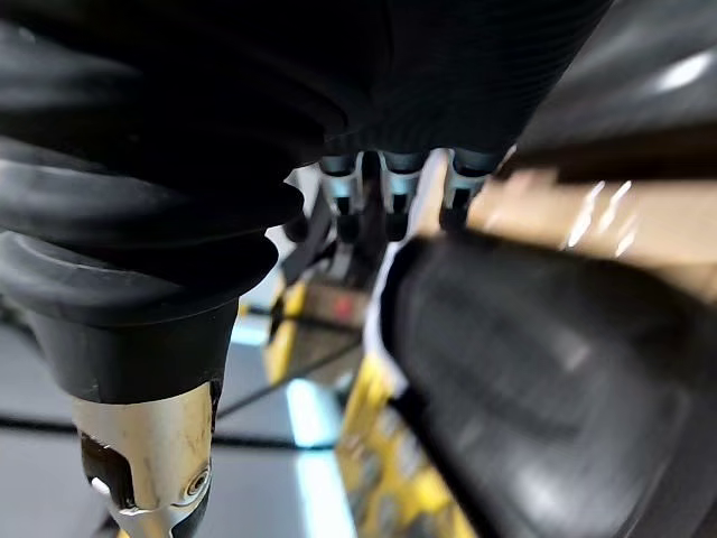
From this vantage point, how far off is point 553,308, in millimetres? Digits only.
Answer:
166
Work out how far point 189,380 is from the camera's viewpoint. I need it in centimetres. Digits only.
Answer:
6.9
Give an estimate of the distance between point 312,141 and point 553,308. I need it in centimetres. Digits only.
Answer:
15.4
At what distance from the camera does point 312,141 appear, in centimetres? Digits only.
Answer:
6.3
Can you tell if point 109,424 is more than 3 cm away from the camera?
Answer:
Yes
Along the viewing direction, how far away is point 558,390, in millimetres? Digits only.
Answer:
159
